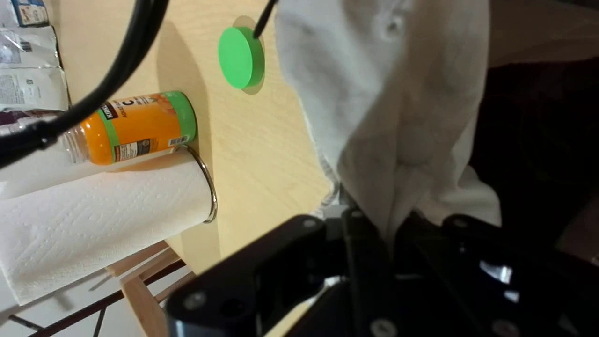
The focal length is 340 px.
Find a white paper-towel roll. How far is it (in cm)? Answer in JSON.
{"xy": [80, 223], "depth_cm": 45.8}
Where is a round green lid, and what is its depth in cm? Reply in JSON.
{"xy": [240, 48], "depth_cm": 39.0}
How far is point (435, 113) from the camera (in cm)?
13.3
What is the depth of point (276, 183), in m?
0.451
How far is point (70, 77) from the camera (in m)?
1.069
